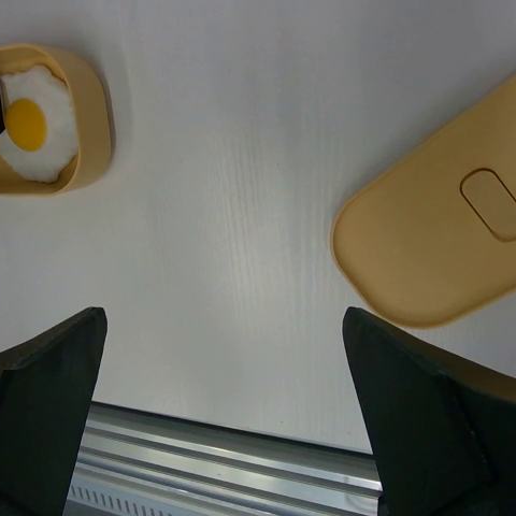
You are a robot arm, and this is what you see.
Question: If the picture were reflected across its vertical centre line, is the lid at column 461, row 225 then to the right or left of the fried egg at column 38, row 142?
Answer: Left

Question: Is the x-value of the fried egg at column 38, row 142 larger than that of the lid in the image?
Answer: No

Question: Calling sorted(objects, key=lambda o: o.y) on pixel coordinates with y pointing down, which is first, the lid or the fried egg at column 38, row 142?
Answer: The fried egg

